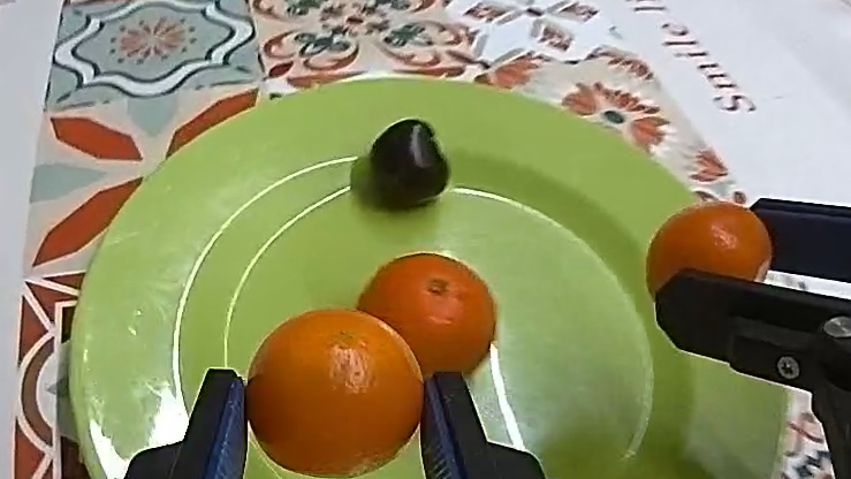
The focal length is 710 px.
Is `depth(the dark fruit near (x=404, y=165)) - depth(the orange near (x=335, y=394))` positive or negative? Answer: positive
Suppose a haze effect is added that grows stronger toward the top of the picture; which of the dark fruit near (x=404, y=165) or the orange near (x=335, y=394) looks hazier? Answer: the dark fruit
The green plate near (x=583, y=418) would fall on which page of a book spread, left or right, if the image is printed mirrored? Answer: left
